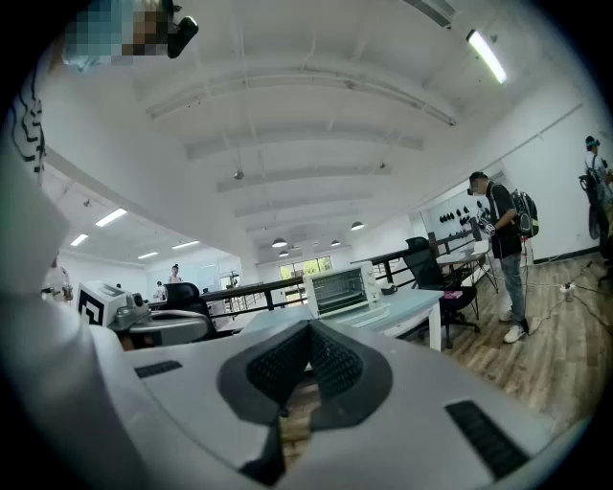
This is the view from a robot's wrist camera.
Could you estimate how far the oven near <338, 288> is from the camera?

106.4 cm

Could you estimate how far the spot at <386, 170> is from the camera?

409.1 cm

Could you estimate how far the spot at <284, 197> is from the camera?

455.4 cm

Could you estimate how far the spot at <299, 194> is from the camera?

457.8 cm

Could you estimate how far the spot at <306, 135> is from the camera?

248.3 cm

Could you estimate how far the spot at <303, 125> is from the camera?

229.9 cm

